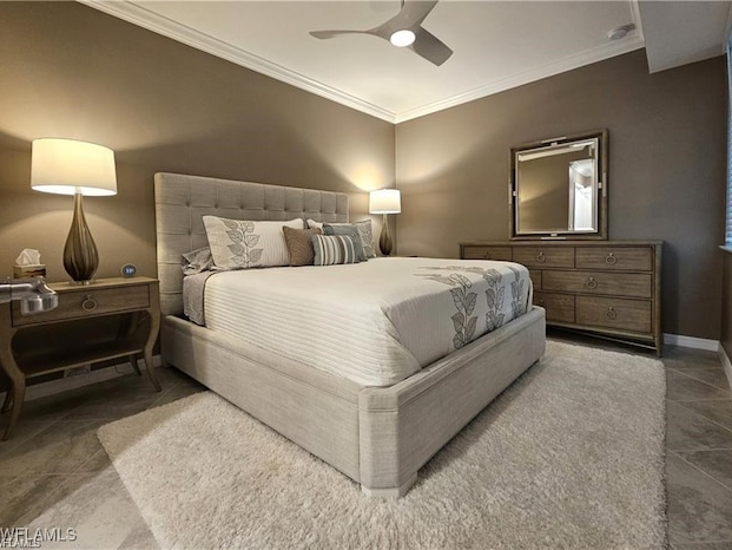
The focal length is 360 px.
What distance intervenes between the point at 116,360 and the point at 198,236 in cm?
105

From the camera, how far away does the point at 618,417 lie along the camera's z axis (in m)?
1.87

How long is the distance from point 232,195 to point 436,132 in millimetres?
2672

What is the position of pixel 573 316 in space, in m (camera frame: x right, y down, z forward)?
(1.76, 0.36, 3.08)

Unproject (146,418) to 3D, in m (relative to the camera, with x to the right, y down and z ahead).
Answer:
(-1.17, 0.77, 1.92)

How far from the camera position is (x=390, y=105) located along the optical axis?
14.5ft

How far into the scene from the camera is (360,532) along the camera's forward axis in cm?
116

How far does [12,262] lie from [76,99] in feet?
3.61

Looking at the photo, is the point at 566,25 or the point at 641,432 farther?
the point at 566,25

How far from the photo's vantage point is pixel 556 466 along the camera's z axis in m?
1.48

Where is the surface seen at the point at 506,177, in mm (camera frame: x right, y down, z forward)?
(1515, -1052, 3905)

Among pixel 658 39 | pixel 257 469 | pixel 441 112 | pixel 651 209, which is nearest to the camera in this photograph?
pixel 257 469

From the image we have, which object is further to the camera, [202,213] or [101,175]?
[202,213]

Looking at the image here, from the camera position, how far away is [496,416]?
1.89m

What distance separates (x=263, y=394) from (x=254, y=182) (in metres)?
2.20

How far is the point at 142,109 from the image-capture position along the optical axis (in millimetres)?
2603

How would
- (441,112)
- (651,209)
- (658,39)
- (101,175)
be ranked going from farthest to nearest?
(441,112)
(651,209)
(658,39)
(101,175)

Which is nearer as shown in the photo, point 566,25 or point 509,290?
point 509,290

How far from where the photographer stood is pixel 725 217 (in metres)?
2.74

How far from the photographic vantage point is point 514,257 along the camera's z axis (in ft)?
11.2

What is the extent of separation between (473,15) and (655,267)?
7.50 ft

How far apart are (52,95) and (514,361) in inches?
129

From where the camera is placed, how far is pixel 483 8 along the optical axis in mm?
2591
